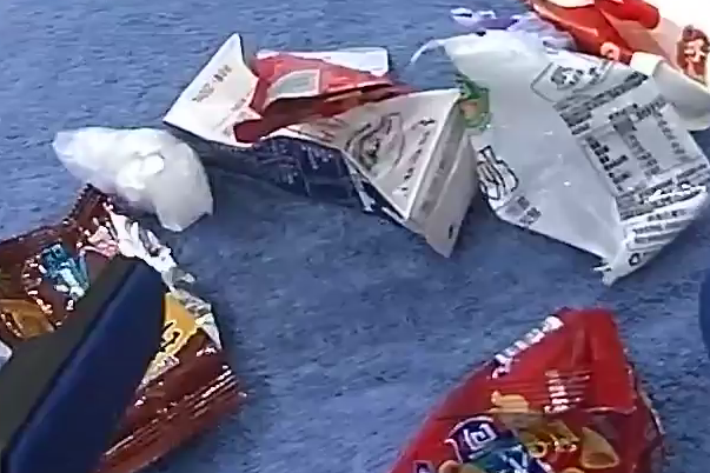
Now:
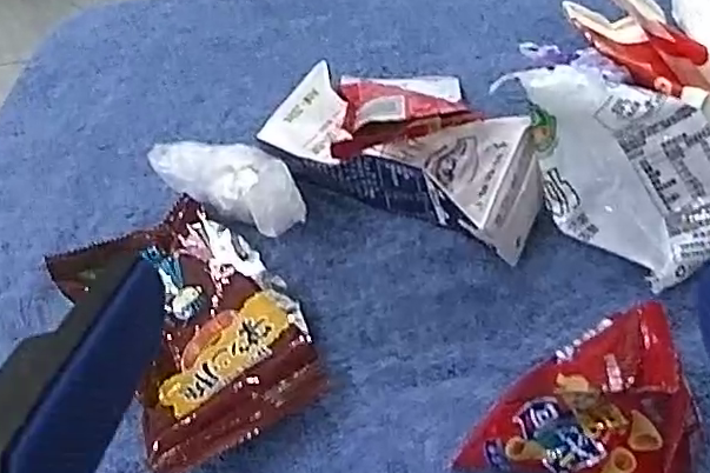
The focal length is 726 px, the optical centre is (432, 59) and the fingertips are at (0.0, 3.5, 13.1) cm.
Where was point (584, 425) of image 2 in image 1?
[528, 444]
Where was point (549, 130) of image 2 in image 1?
[480, 103]
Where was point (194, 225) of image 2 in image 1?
[101, 219]
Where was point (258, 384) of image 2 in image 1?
[165, 397]
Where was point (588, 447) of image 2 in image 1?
[533, 469]
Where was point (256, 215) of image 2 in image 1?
[158, 207]
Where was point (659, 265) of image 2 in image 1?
[611, 252]
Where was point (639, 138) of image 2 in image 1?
[584, 110]
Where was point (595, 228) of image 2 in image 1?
[536, 213]
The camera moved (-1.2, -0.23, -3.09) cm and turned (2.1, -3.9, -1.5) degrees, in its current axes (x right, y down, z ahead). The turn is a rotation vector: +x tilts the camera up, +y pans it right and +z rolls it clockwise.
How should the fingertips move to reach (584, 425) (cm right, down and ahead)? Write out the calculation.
Same point in image 1: (528, 444)
Lens distortion: noticeable, but triangulation still works here
With the camera's turn undone = (528, 444) rotated by (-2.1, 3.9, 1.5) degrees = (571, 486)
Shift in y = 486 - 425 = 61 px
Pixels from centre = 486 - 59 = 427 px
Depth = (focal length × move down - pixels from centre × move ahead) / shift = (726 × (-0.23) - 427 × (-3.09)) / 61 = (-166.98 - (-1319.43)) / 61 = 1152.45 / 61 = 18.9 cm
Right of the camera ≈ 4.4 cm
Down from the camera ≈ 10.7 cm
From the fingertips = (right, down, depth) - fingertips = (4.4, 10.7, 18.9) - (0.0, 3.5, 13.1) = (4.4, 7.2, 5.8) cm
Between the fingers? no
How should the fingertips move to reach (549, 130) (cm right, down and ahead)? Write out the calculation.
Same point in image 1: (480, 103)
Lens distortion: too large to triangulate
Depth by eye ≈ 27.0 cm
Right of the camera = (x - centre x) × depth / focal length = (549 - 432) × 27.0 / 726 = 4.4 cm
Down from the camera = (y - centre y) × depth / focal length = (130 - 59) × 27.0 / 726 = 2.6 cm
From the fingertips = (right, down, depth) - fingertips = (4.4, 2.6, 27.0) - (0.0, 3.5, 13.1) = (4.4, -0.9, 13.9) cm
Between the fingers? no
